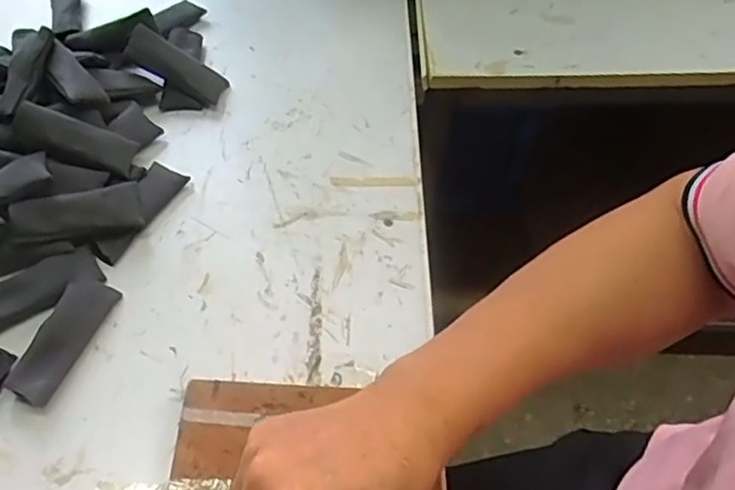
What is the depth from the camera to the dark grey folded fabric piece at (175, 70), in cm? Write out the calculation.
Edges: (129, 38), (220, 96)
Physical span across the line of sight ~ 11.0 cm
Apparent span = sqrt((220 - 129)**2 + (96 - 38)**2) = 108 px
Focal length ~ 630 px
Distance from the camera = focal length * physical span / apparent span = 630 * 11.0 / 108 = 64.2 cm
